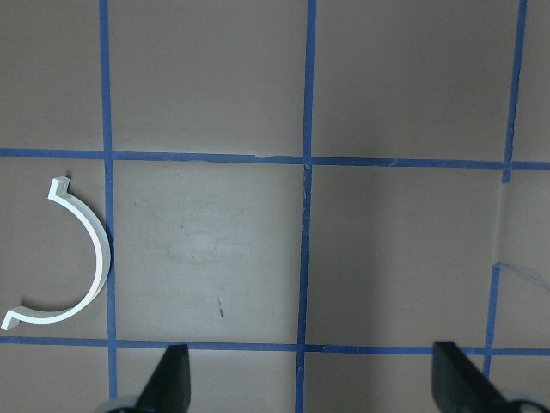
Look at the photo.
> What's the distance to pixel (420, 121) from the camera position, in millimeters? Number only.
474
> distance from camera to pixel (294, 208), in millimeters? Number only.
487
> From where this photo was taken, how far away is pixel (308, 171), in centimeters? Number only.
48.1
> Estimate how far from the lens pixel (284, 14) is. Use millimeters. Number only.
457
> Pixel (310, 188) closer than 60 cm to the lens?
Yes.
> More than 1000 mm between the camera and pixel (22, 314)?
No.
